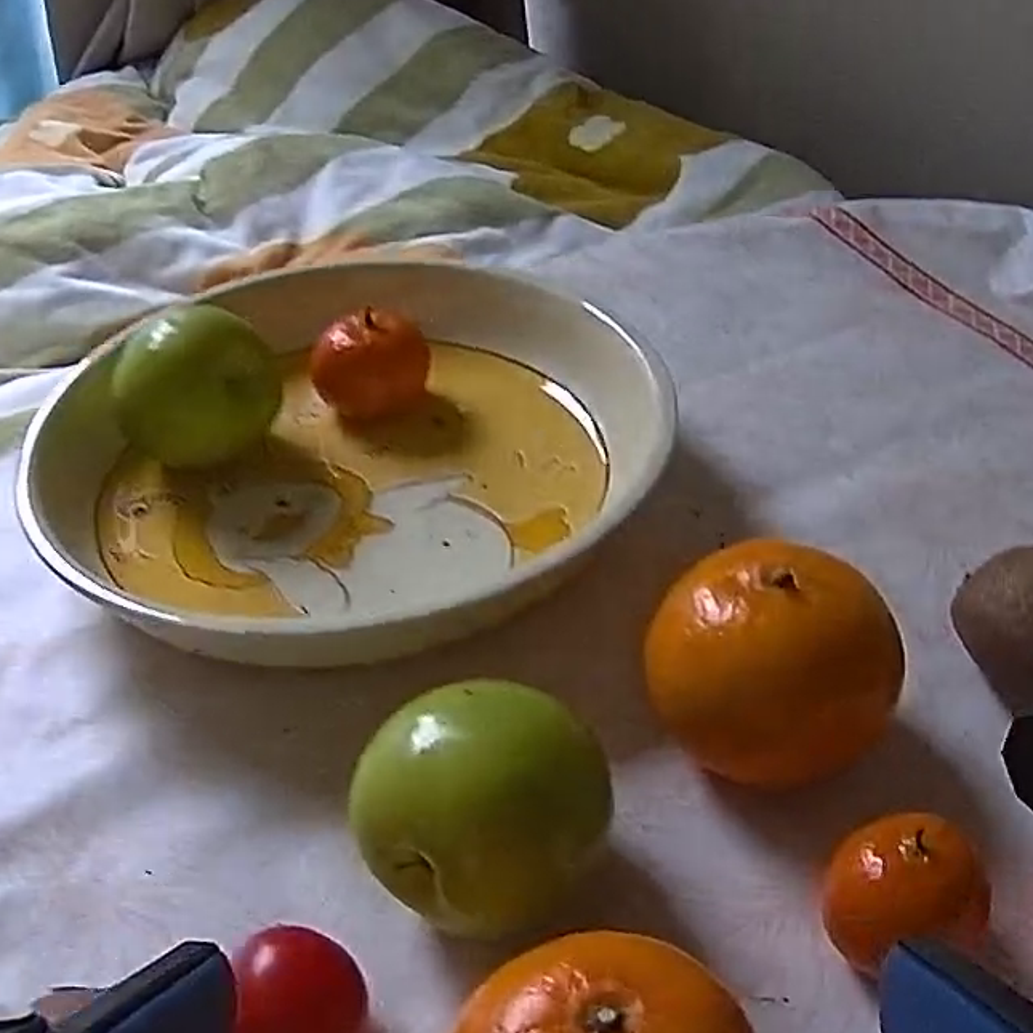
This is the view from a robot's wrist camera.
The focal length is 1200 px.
- If the red tomato at (298, 1025) is to end up where the plain kiwi is now, must it go right or left in the camera view?
- Right.
- To push the red tomato at (298, 1025) toward the plain kiwi, which side of the red tomato at (298, 1025) does my hand go on, left or right, from the camera's view?
- Left.
- In image coordinates where y increases downward, which object has the smaller y value: the plain kiwi or the red tomato at (298, 1025)?
- The plain kiwi.
- If this photo were flipped upside down, would the plain kiwi appear below the red tomato at (298, 1025)?
- Yes.
